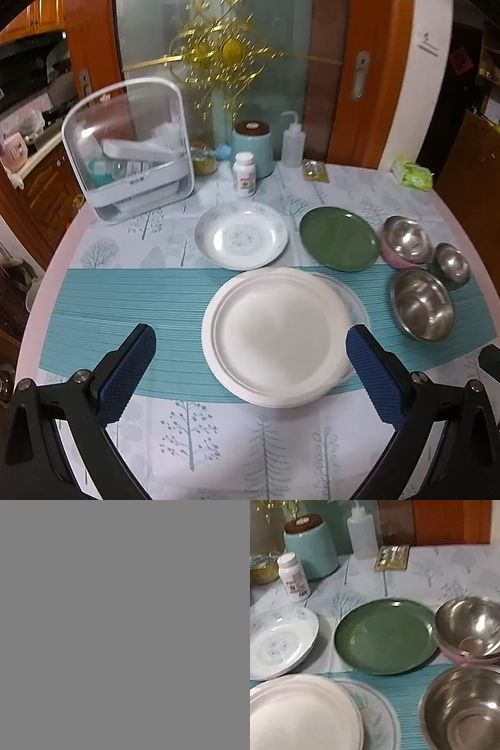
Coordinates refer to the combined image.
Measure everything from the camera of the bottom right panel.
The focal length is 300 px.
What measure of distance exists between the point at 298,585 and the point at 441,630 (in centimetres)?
32.2

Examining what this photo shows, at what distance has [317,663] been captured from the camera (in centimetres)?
47.1

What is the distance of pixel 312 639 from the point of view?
1.553 ft

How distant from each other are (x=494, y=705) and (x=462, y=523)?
50.1 cm

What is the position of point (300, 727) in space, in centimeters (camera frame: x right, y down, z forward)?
(-10.7, 14.1, 38.2)

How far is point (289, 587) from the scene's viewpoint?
588 mm

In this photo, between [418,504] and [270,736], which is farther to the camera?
[418,504]

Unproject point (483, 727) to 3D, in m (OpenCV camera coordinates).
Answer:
(0.141, 0.128, 0.341)

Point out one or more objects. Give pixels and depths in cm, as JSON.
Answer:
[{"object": "patterned plate", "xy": [379, 735], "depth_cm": 35.9}, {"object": "large steel bowl", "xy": [480, 718], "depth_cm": 35.1}, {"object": "floral deep plate", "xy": [275, 644], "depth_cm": 51.9}, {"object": "white plate", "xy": [290, 740], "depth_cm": 37.0}, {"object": "pink bowl", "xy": [476, 659], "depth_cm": 36.0}, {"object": "green plate", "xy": [387, 636], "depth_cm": 48.6}]

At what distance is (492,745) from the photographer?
32.0 centimetres

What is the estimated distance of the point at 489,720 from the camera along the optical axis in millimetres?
346

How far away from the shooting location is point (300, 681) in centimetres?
42.9

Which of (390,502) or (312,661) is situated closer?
(312,661)

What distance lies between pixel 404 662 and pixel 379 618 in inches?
4.39

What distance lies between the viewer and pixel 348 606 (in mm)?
572

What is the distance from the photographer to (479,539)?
2.322ft

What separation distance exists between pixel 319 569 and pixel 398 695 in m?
0.37

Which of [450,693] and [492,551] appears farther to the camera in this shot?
[492,551]
